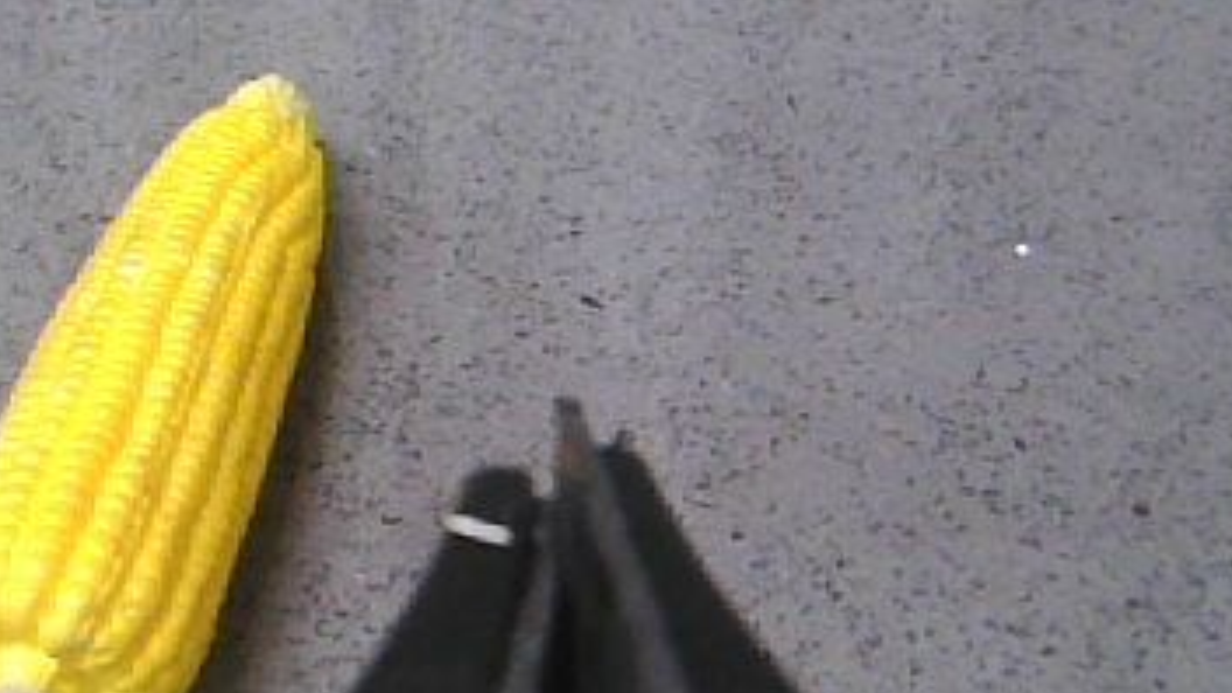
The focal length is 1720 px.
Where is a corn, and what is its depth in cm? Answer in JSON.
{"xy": [89, 544], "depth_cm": 28.7}
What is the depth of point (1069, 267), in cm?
41.4
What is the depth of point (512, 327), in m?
0.397
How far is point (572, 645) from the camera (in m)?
0.094
